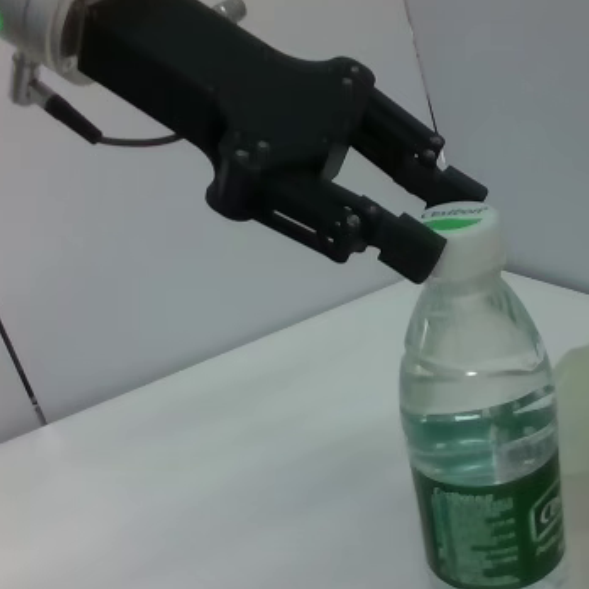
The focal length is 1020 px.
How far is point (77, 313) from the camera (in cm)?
82.4
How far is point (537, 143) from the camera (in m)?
0.771
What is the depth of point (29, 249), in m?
0.796
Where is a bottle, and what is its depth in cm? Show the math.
Location: (478, 391)
Opposite edges: (404, 427), (556, 415)
Size in the image = sqrt((556 - 404)^2 + (427 - 415)^2) = 152 px
Physical size ≈ 5.8 cm
Depth = focal length * physical size / size in the image = 1020 * 5.8 / 152 = 38.9 cm
